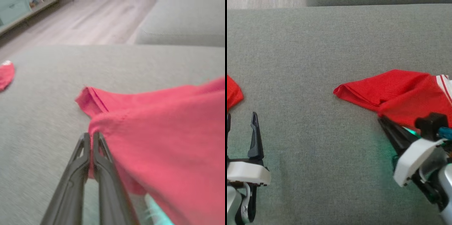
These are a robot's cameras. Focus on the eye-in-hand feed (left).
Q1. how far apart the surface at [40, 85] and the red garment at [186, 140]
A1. About 256 millimeters.

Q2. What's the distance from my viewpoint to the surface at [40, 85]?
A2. It's 282 millimeters away.

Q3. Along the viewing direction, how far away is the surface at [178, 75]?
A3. The depth is 239 millimeters.

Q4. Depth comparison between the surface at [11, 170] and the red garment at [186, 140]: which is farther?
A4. The more distant is the surface at [11, 170].

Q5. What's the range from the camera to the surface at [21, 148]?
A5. It's roughly 189 millimeters from the lens.

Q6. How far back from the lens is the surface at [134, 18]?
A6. It's about 1544 millimeters away.

